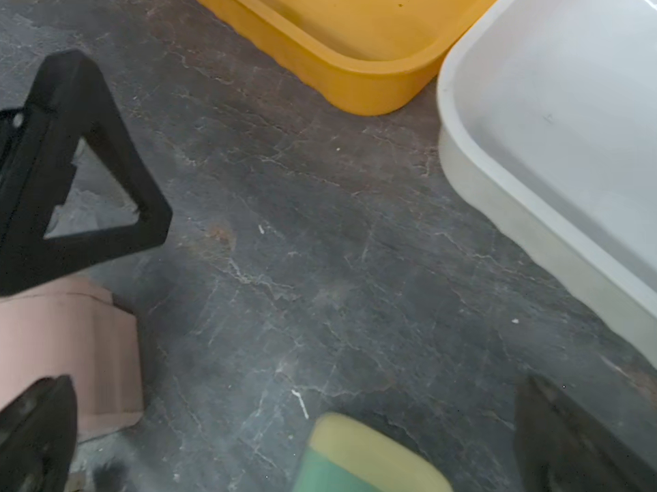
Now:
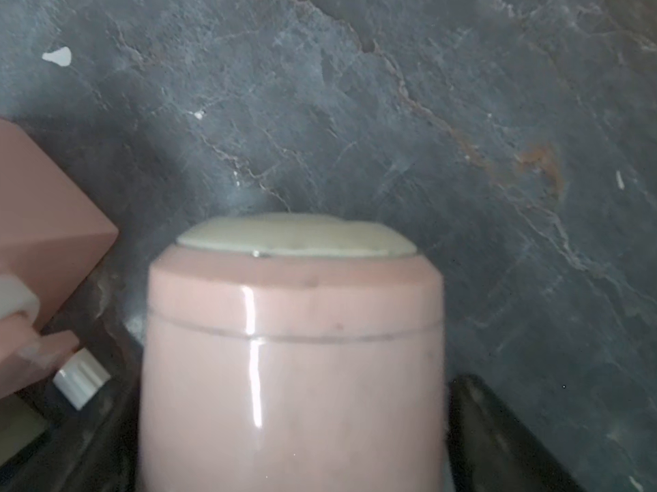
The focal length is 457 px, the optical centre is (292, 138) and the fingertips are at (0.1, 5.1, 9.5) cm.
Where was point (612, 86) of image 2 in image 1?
[250, 183]
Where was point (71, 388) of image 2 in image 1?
out of view
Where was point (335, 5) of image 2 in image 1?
[103, 188]
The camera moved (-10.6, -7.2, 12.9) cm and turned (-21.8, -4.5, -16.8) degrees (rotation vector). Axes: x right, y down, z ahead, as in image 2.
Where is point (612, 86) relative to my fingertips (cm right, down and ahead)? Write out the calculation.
Match in image 1: (250, 183)
Lens distortion: small
With the camera's turn undone = (250, 183) rotated by (21.8, 4.5, 16.8) degrees = (300, -1)
Parallax in x = 300 − 612 = -312 px
Pixels from centre = 300 − 292 = 8 px
Depth = (focal length × move right − pixels from centre × move ahead) ÷ parallax = (457 × (-10.6) − 8 × 12.9) ÷ (-312) = (-4844.2 − 103.2) ÷ (-312) = -4947.4 ÷ (-312) = 15.9 cm
Right of the camera = (x − centre x) × depth ÷ focal length = (612 − 292) × 15.9 ÷ 457 = 11.1 cm
Down from the camera = (y − centre y) × depth ÷ focal length = (86 − 138) × 15.9 ÷ 457 = -1.8 cm
From the fingertips = (right, down, depth) − fingertips = (11.1, -1.8, 15.9) − (0.1, 5.1, 9.5) = (11.0, -6.9, 6.4) cm
Is that point where the fingertips would close? no
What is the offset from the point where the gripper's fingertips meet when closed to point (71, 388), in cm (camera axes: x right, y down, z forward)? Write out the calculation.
Match in image 1: out of view, so can't triangulate
Depth by eye ≈ 13.1 cm
Right of the camera ≈ -6.3 cm
Down from the camera ≈ 6.7 cm
From the fingertips = (right, down, depth) − fingertips = (-6.3, 6.7, 13.1) − (0.1, 5.1, 9.5) = (-6.4, 1.6, 3.6) cm
Is that point where the fingertips would close? no
